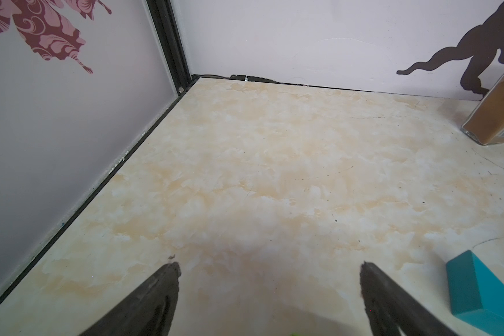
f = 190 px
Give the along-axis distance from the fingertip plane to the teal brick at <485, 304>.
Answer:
It's 1.3 centimeters.
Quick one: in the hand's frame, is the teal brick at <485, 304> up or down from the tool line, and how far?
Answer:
You'd move 4.8 centimeters down.
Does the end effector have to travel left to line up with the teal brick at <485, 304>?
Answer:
Nope
